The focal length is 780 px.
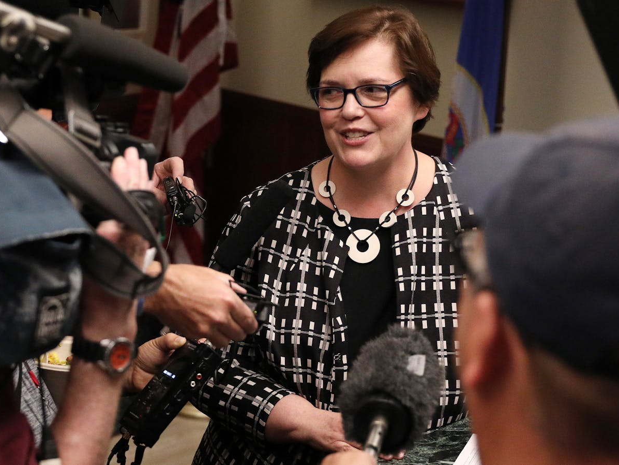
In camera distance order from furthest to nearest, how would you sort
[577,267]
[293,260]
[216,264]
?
[293,260] → [216,264] → [577,267]

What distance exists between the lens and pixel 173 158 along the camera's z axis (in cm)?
169

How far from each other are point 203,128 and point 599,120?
3.29 m

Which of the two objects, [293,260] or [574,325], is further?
[293,260]

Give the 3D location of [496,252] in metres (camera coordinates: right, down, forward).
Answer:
(0.17, 0.02, 0.71)

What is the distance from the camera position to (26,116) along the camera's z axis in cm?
82

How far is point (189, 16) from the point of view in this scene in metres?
3.74

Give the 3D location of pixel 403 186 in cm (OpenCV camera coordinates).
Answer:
(24, -12, 199)

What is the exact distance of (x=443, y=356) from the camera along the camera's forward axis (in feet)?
6.04

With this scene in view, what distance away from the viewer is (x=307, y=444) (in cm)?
172

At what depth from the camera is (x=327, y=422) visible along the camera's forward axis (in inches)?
66.8

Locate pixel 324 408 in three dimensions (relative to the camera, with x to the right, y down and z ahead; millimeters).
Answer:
(35, 409, 1805)

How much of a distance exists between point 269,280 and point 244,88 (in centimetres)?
255

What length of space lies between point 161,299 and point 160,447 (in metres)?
2.36

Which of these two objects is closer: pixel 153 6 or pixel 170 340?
pixel 170 340

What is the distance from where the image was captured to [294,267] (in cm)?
192

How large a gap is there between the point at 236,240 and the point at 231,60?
2461 mm

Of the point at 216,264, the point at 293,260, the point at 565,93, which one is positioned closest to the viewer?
the point at 216,264

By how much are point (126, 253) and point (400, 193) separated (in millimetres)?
1143

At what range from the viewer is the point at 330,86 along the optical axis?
6.44ft

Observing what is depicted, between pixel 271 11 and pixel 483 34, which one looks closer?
pixel 483 34

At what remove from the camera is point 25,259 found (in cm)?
77

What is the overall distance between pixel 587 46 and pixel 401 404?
7.07 ft
